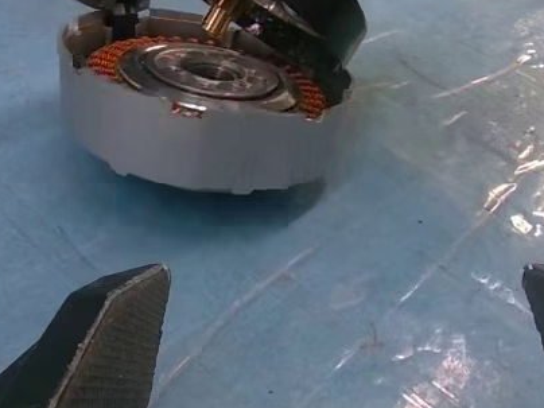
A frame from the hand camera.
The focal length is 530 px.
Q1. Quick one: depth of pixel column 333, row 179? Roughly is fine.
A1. Roughly 19cm.

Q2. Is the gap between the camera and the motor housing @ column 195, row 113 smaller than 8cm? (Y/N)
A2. N.

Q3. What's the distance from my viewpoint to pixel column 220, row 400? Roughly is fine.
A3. Roughly 12cm.

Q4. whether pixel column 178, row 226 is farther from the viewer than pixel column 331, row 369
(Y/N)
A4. Y.

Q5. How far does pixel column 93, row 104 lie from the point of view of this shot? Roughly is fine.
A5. Roughly 15cm.

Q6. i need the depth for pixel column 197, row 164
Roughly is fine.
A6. Roughly 15cm.

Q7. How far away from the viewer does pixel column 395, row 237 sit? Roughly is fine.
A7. Roughly 17cm.

